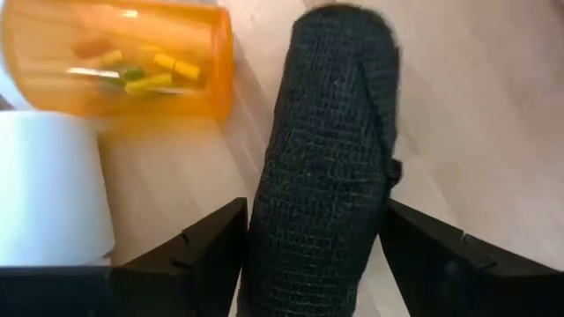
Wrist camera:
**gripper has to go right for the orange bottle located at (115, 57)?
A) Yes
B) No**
B

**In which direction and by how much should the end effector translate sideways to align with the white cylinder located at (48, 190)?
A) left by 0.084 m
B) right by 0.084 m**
A

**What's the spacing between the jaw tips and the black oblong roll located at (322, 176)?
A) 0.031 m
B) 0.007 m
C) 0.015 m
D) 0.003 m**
A

